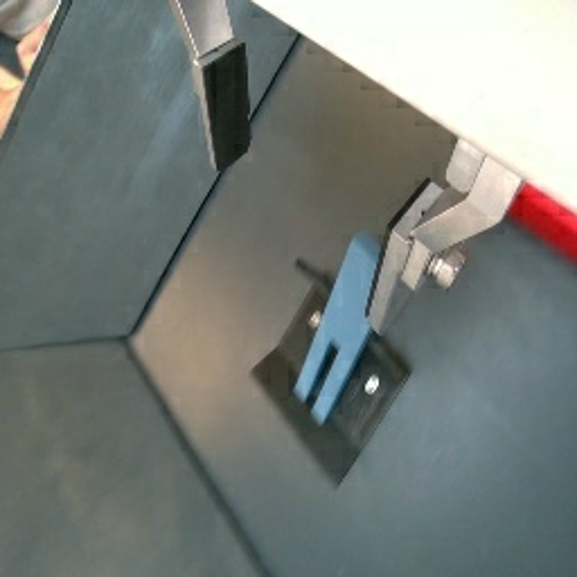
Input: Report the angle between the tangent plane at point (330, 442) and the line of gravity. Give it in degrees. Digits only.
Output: 39
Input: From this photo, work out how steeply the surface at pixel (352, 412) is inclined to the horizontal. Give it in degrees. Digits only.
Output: 0
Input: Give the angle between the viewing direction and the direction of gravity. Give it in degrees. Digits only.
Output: 23
